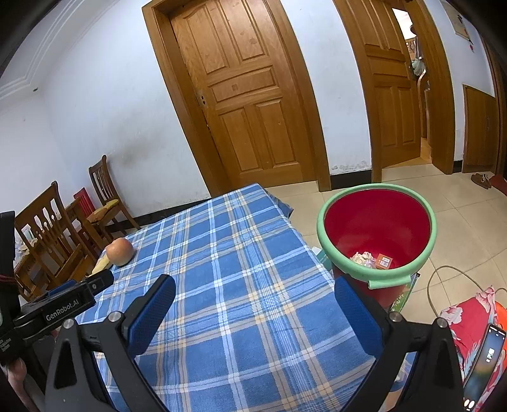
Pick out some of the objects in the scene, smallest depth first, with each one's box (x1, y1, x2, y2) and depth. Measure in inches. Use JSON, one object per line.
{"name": "small orange box", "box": [375, 254, 393, 269], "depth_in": 17.1}
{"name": "crumpled paper", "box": [350, 251, 376, 268], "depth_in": 18.4}
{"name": "wooden door", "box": [171, 0, 315, 187], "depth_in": 42.3}
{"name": "wooden chair", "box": [87, 155, 141, 242], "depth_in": 59.7}

